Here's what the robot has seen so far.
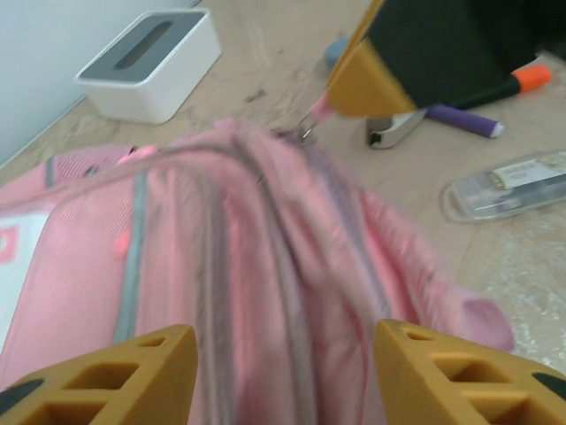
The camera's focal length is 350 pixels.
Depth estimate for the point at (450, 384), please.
The camera depth at the point at (450, 384) is 6.1 centimetres.

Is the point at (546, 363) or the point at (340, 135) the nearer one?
Between the point at (546, 363) and the point at (340, 135), the one more in the foreground is the point at (546, 363).

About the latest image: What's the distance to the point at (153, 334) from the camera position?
The distance from the camera to the point at (153, 334) comes out to 8.5 centimetres.

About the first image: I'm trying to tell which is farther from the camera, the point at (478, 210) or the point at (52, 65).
Between the point at (478, 210) and the point at (52, 65), the object deeper in the scene is the point at (52, 65).

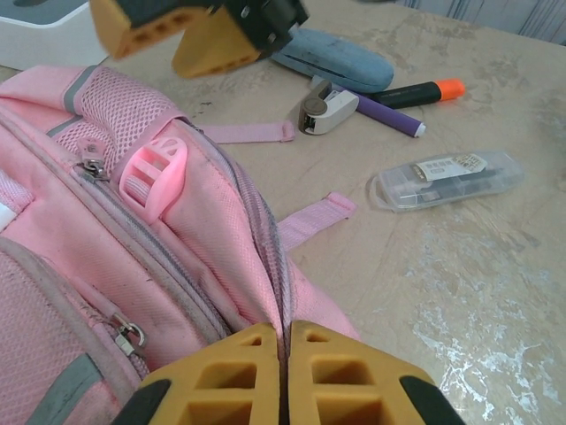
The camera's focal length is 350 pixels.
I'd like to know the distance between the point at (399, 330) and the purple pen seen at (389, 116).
The 3D distance between the point at (399, 330) and the purple pen seen at (389, 116) comes to 22.0 centimetres.

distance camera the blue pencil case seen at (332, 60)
Relative to the camera, the blue pencil case seen at (332, 60) sits at a depth of 38.1 centimetres.

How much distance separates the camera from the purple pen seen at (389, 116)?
The purple pen seen at (389, 116) appears at a camera distance of 35.9 centimetres.

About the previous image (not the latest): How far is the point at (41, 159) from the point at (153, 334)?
A straight line from the point at (41, 159) to the point at (153, 334) would be 47.9 centimetres long.

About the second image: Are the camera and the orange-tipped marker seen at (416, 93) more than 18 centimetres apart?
yes

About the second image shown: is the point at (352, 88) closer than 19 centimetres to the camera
no

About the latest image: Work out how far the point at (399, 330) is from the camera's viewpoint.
Measured from the camera, the point at (399, 330) is 23.8 centimetres away.

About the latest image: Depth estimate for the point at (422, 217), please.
The point at (422, 217) lies at roughly 29.6 centimetres from the camera.

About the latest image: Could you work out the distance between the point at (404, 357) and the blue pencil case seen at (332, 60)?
The straight-line distance between the point at (404, 357) and the blue pencil case seen at (332, 60) is 30.5 centimetres.

